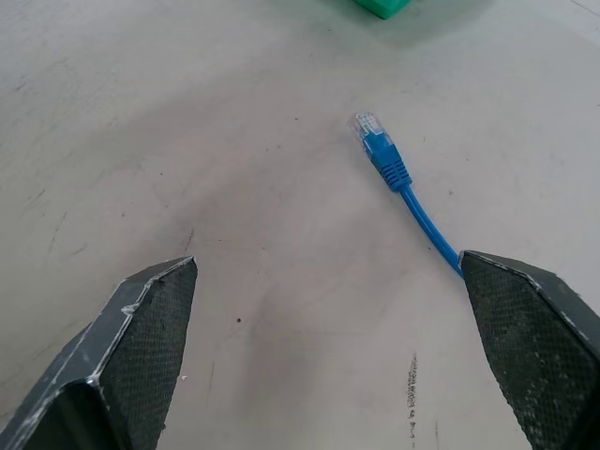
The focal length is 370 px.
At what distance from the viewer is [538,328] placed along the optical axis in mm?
69

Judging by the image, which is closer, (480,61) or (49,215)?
(49,215)

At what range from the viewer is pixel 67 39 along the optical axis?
0.18 m

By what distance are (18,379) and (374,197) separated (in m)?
0.14

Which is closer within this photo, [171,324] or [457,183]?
[171,324]

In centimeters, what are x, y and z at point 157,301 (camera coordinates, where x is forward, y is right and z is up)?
(7.6, -2.8, -1.6)

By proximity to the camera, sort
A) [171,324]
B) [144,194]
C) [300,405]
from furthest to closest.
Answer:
[144,194], [300,405], [171,324]

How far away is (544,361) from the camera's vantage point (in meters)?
0.07

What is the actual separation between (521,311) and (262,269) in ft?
0.29

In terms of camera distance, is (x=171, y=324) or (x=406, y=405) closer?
(x=171, y=324)

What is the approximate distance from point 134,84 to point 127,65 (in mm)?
14

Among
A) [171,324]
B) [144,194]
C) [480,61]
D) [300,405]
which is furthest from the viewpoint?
[480,61]

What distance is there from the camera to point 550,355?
0.216 ft

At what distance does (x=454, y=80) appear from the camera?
0.20 m

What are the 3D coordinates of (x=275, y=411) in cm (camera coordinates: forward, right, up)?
(11.8, -0.6, -6.0)

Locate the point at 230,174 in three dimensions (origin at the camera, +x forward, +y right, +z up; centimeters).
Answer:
(15.9, -2.8, 2.2)

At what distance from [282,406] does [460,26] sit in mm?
230

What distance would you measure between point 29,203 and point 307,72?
139 millimetres

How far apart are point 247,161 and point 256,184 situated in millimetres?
12

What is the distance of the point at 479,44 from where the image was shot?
215 millimetres

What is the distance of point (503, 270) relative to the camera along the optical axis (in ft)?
0.27

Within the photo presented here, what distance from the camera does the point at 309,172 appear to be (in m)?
0.16

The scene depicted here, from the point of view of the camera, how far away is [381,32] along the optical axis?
0.21 m
